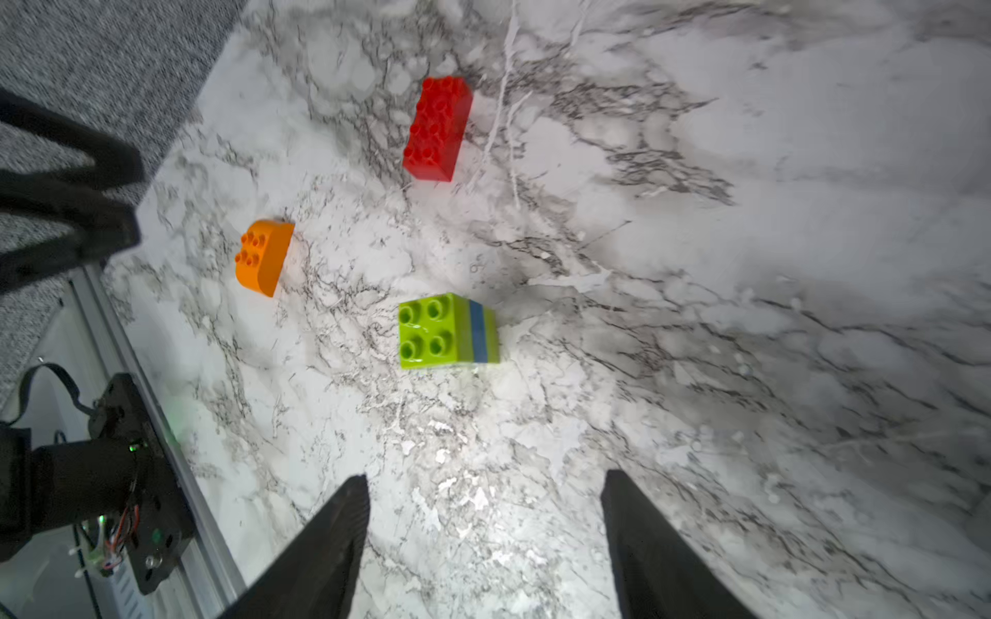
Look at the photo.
Question: Does the orange rounded brick located at (264, 256) fit in 20 millimetres of space side to side?
Answer: No.

Question: Need the closer of the red long brick located at (437, 128) and the orange rounded brick located at (264, 256) to the camera.
Answer: The red long brick.

